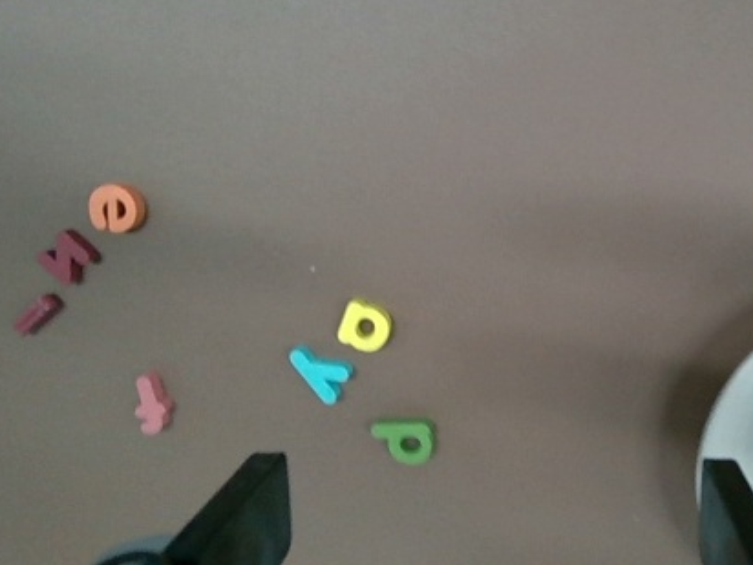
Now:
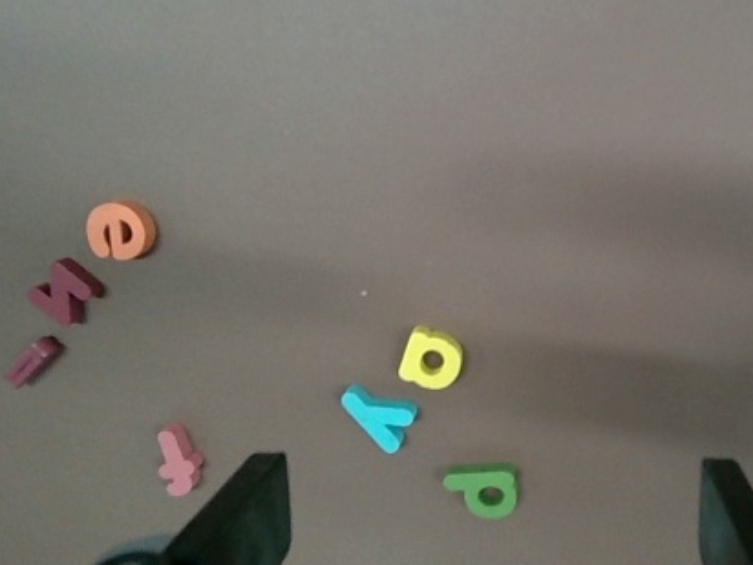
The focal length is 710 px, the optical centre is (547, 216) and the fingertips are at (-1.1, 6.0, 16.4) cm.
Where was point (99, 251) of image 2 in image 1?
[98, 224]
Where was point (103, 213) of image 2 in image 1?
[103, 192]
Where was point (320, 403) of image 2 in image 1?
[272, 359]
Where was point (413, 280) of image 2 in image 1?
[355, 261]
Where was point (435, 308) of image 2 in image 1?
[372, 285]
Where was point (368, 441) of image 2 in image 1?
[310, 393]
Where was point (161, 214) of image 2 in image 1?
[151, 196]
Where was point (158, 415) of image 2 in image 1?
[137, 364]
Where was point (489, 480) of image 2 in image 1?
[410, 431]
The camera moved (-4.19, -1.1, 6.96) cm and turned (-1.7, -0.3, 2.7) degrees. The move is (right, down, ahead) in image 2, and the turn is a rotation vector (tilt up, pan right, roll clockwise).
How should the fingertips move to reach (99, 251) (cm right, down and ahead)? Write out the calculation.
Match in image 1: (98, 224)
Lens distortion: small
Without the rotation = (98, 224) rotated by (1.7, 0.3, -2.7) degrees = (104, 224)
Parallax in y = 224 − 251 = -27 px
Pixels from centre = 224 − 216 = 8 px
Depth = (focal length × move down − pixels from centre × move ahead) ÷ parallax = (710 × (-1.1) − 8 × 6.96) ÷ (-27) = (-781 − 55.68) ÷ (-27) = -836.68 ÷ (-27) = 31.0 cm
Right of the camera ≈ -19.8 cm
Down from the camera ≈ 1.5 cm
Offset = (right, down, depth) − fingertips = (-19.8, 1.5, 31.0) − (-1.1, 6.0, 16.4) = (-18.7, -4.5, 14.6) cm
Is that point where the fingertips would close? no
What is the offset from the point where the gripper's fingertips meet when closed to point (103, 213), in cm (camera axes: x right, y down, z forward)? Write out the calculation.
Match in image 1: (103, 192)
Lens distortion: small
Without the rotation = (103, 192) rotated by (1.7, 0.3, -2.7) degrees = (107, 192)
Parallax in y = 192 − 213 = -21 px
Pixels from centre = 192 − 216 = -24 px
Depth = (focal length × move down − pixels from centre × move ahead) ÷ parallax = (710 × (-1.1) − (-24) × 6.96) ÷ (-21) = (-781 − (-167.04)) ÷ (-21) = -613.96 ÷ (-21) = 29.2 cm
Right of the camera ≈ -18.5 cm
Down from the camera ≈ -0.2 cm
Offset = (right, down, depth) − fingertips = (-18.5, -0.2, 29.2) − (-1.1, 6.0, 16.4) = (-17.4, -6.2, 12.8) cm
Is that point where the fingertips would close? no
